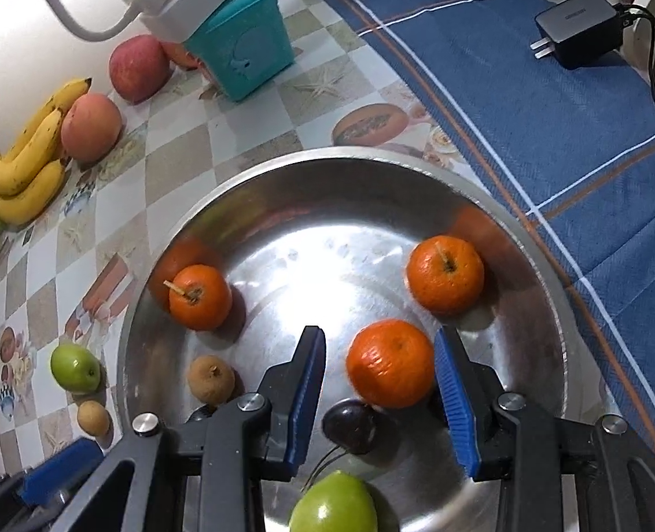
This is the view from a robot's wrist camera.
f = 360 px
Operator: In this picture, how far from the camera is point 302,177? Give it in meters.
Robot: 0.192 m
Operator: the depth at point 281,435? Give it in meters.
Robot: 0.075 m
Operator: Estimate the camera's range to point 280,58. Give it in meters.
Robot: 0.264 m
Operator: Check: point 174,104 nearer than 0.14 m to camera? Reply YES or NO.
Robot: NO
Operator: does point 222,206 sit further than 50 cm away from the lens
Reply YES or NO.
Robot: NO
